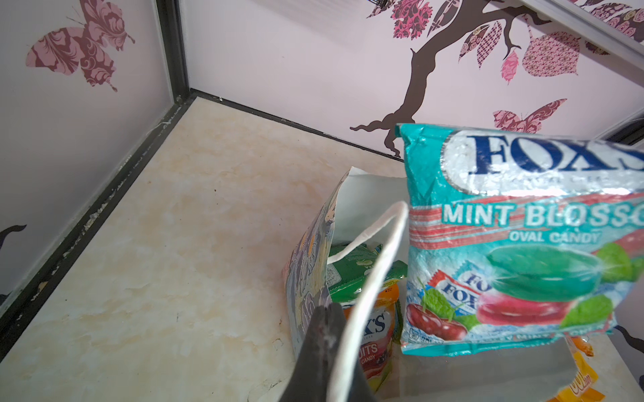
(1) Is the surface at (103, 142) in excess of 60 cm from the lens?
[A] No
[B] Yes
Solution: [A]
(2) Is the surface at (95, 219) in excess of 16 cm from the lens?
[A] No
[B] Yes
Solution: [B]
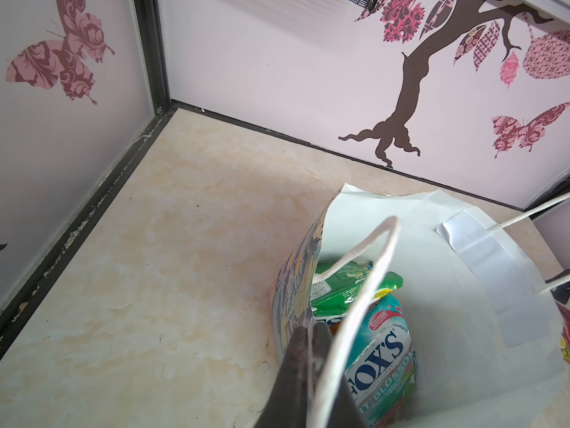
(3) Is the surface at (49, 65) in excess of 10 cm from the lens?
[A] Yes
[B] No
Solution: [A]
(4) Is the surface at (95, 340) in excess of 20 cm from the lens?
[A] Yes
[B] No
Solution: [A]
